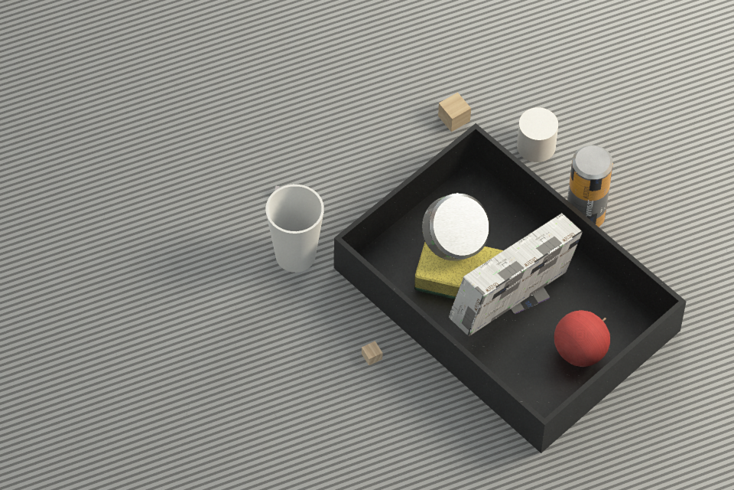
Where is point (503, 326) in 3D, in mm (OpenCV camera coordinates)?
(177, 106, 3887)

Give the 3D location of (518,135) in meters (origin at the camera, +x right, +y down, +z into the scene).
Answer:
(0.203, -0.146, 4.017)

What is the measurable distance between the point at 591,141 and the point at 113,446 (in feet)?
2.564

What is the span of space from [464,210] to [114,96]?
0.536 m

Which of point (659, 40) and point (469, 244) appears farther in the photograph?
point (659, 40)

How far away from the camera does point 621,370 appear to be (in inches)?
150.28

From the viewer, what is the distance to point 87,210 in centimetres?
397.7

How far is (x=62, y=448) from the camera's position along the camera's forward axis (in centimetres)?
378.8

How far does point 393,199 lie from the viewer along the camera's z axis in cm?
391.4

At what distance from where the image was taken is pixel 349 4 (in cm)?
416.1

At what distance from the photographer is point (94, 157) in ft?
13.195

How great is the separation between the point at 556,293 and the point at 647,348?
0.153 m

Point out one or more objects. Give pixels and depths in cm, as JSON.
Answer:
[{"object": "box", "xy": [514, 274], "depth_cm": 378.8}, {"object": "cup", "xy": [295, 226], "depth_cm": 393.1}]

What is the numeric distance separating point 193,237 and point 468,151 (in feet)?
1.262

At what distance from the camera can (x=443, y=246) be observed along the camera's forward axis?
3.855 m

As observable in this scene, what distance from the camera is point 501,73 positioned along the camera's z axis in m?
4.103
